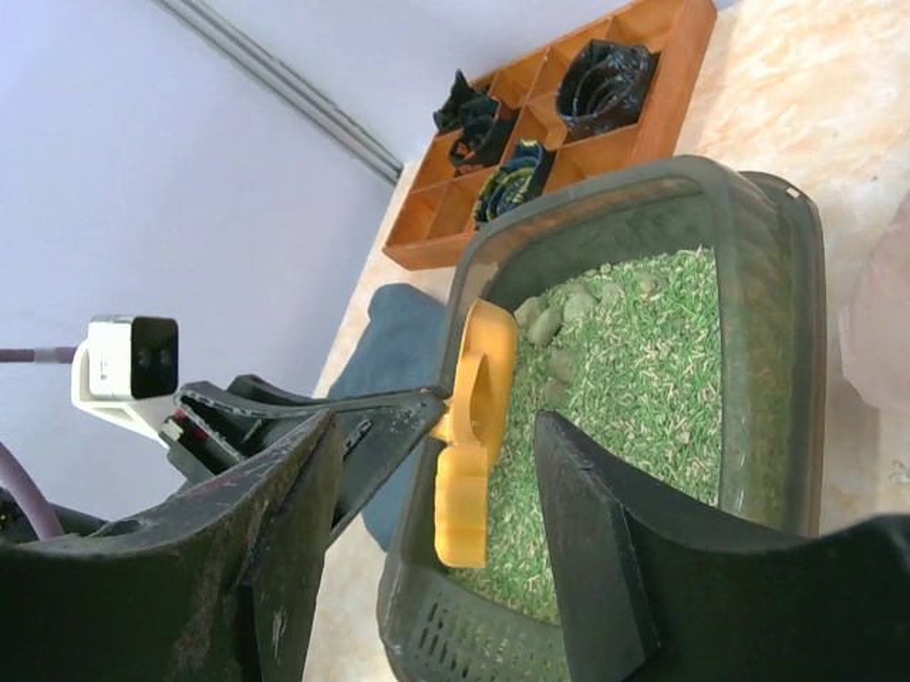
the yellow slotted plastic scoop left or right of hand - Right.
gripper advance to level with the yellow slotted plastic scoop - 6.8 cm.
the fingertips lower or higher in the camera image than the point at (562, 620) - Higher.
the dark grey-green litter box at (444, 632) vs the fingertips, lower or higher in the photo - Lower.
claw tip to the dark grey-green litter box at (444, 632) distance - 24.1 cm.
